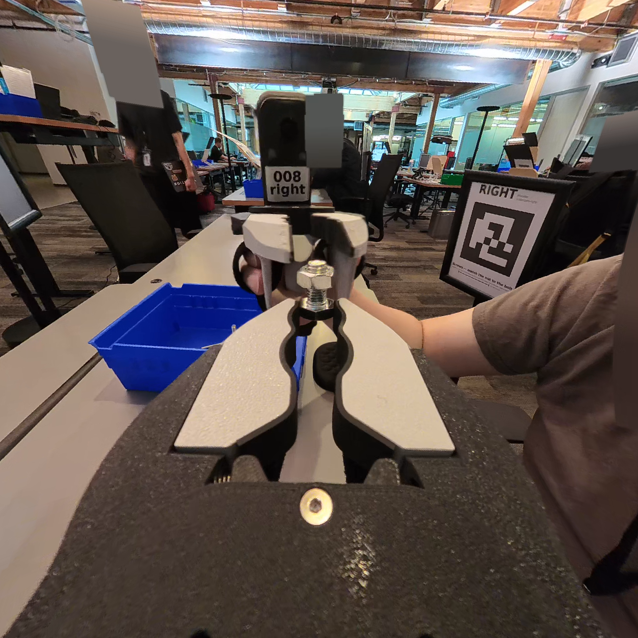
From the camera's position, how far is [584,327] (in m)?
0.289

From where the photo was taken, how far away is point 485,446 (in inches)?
2.53

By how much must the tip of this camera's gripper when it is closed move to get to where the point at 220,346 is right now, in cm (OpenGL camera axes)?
(-3.4, -1.8, 5.0)

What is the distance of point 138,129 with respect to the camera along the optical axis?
6.615ft

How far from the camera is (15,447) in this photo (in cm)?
34.4

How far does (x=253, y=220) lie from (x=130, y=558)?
146 millimetres

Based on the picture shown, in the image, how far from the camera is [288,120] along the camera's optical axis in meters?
0.209

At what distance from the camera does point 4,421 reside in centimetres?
37.6

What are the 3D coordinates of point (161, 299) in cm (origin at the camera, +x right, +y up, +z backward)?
(-31.1, 3.8, -52.7)

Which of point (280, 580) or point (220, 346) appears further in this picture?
point (220, 346)

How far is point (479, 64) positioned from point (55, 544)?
24.178ft

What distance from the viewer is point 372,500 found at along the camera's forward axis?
5.0 centimetres

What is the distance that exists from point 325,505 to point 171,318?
59.6 centimetres

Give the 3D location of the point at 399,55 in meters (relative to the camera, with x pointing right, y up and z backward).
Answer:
(1.410, 4.634, -4.704)

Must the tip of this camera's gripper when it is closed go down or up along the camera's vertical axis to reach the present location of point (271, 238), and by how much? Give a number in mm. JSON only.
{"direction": "up", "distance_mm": 32}

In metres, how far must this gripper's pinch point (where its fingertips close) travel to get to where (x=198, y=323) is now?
0.511

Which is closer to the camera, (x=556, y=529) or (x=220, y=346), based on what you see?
(x=220, y=346)

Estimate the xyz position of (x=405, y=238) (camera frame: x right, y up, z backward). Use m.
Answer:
(1.306, 1.215, -4.053)

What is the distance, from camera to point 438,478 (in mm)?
58

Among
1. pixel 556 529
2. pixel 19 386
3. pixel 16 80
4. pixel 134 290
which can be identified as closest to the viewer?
pixel 556 529

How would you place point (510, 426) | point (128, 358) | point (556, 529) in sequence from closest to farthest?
point (556, 529), point (128, 358), point (510, 426)

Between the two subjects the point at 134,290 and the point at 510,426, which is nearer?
the point at 510,426

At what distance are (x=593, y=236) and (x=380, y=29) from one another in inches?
201.52

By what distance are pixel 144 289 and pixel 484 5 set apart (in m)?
6.733

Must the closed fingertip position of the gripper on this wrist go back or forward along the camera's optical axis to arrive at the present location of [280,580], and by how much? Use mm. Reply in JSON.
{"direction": "back", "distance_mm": 103}

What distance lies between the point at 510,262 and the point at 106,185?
1577 mm

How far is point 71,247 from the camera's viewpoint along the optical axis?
314.2 cm
